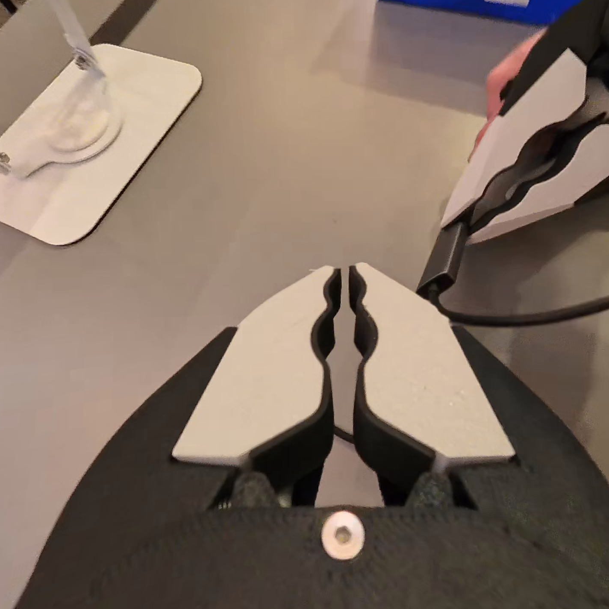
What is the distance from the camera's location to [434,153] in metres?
0.28

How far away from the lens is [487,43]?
0.989 ft

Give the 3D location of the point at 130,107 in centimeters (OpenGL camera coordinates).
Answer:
(-17.0, 20.1, -36.8)

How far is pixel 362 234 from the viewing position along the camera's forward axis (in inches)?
10.53

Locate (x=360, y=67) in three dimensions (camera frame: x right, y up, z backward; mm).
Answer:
(58, 233, -326)

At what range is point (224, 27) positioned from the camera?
15.23 inches

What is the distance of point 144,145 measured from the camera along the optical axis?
0.34 metres

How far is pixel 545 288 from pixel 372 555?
0.24 metres

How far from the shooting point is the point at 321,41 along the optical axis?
0.35 metres

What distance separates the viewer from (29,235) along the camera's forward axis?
1.116 ft

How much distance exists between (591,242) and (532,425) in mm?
239

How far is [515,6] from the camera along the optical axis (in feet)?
0.95

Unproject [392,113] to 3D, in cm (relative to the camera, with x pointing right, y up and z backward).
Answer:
(8.3, 17.5, -30.0)

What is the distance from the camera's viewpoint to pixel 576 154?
16.3 cm
